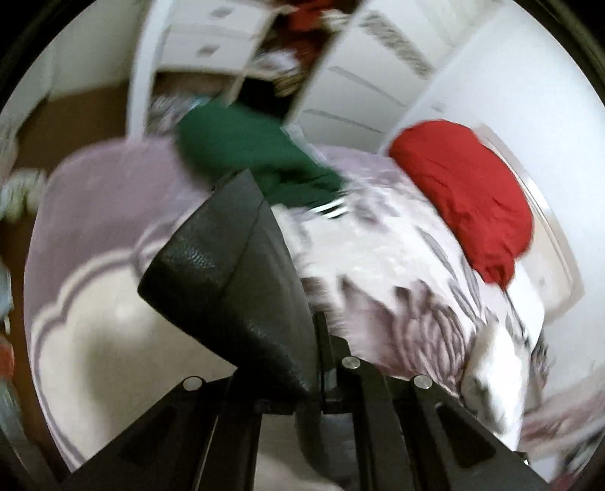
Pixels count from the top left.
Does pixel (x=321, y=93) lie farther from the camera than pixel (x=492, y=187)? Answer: Yes
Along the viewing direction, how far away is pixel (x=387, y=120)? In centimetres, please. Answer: Around 116.3 centimetres.
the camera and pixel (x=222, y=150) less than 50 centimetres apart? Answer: Yes
